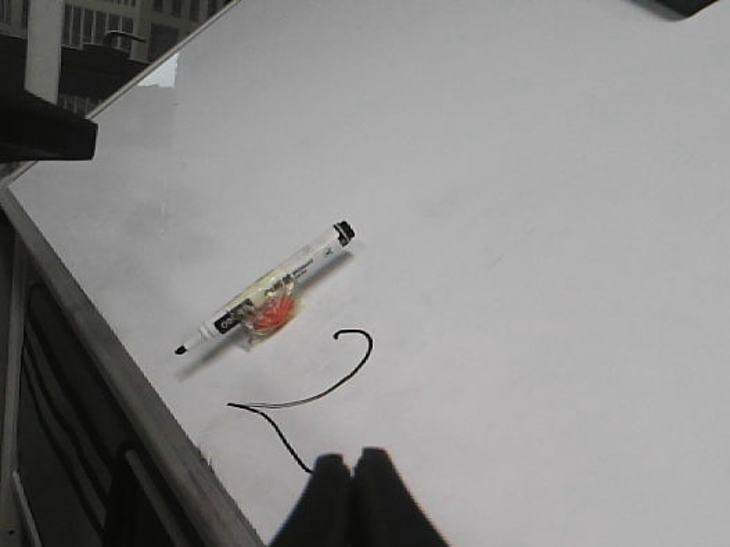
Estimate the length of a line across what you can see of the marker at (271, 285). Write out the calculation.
True span ~ 13.7 cm
Endpoints: (177, 353), (351, 229)
Span in the image = sqrt((351 - 177)**2 + (353 - 229)**2) = 214 px
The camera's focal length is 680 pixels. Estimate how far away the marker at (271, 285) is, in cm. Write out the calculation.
Distance = focal length * true span / span in the image = 680 * 13.7 / 214 = 43.5 cm
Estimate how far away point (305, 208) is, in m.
0.52
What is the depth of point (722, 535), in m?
0.25
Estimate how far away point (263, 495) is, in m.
0.35
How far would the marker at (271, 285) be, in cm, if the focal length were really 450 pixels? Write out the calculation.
Distance = focal length * true span / span in the image = 450 * 13.7 / 214 = 28.8 cm
